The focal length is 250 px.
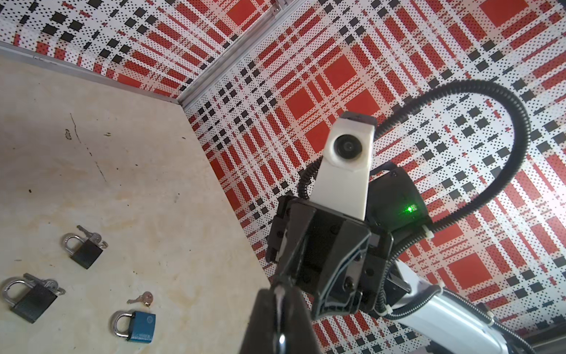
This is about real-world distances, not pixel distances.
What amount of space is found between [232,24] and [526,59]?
0.738 m

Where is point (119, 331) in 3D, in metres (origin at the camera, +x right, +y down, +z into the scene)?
(-0.239, 0.208, 0.368)

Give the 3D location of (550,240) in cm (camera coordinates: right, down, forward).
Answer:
(61.2, 13.5, 58.8)

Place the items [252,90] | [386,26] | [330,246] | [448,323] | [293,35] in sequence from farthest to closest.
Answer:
1. [252,90]
2. [293,35]
3. [386,26]
4. [448,323]
5. [330,246]

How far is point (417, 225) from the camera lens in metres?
0.270

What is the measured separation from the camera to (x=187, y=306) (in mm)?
481

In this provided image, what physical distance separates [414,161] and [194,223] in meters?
0.583

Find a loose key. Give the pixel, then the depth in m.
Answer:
(142,299), 0.416 m

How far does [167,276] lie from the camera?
47.4 cm

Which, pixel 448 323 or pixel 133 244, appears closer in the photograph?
pixel 448 323

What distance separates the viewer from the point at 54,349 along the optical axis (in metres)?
0.305

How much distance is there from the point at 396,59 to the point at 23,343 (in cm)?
84.5

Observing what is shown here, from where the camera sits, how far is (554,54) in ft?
1.811

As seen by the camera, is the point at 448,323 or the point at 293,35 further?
the point at 293,35

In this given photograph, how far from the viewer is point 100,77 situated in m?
0.586

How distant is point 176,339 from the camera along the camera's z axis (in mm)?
434

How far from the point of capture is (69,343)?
31.8 centimetres

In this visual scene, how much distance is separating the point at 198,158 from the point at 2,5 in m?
0.464
